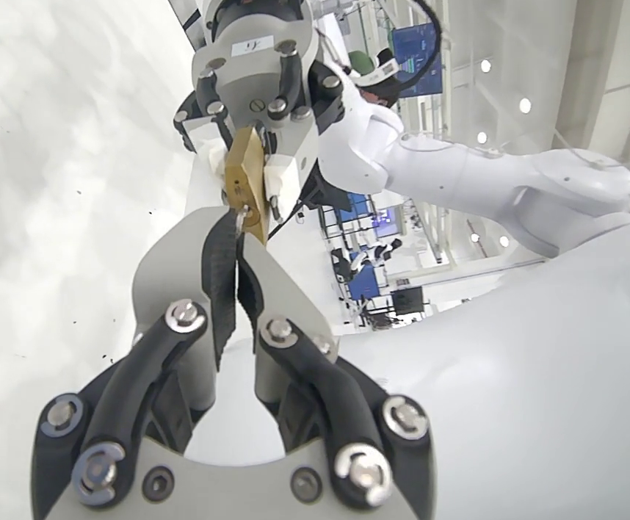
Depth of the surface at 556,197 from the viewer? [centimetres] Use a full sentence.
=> The surface at 556,197 sits 48.6 centimetres from the camera.
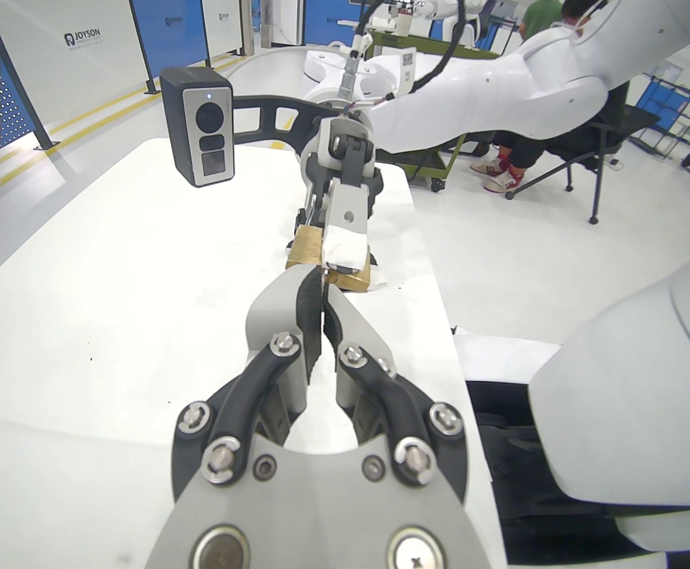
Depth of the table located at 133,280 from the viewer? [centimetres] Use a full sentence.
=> The table located at 133,280 sits 31.2 centimetres from the camera.
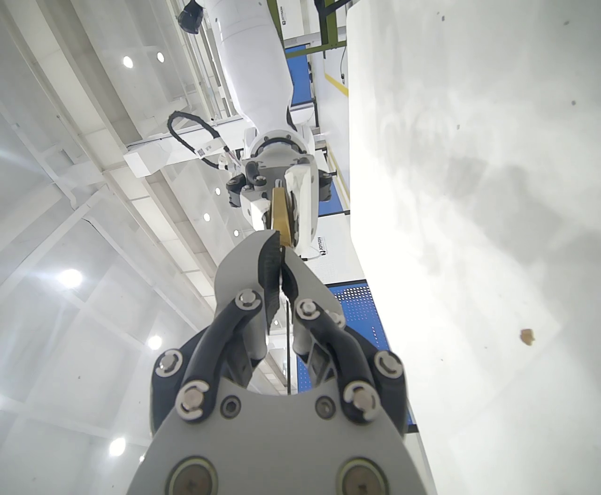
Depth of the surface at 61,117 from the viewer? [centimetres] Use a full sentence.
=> The surface at 61,117 sits 255.4 centimetres from the camera.
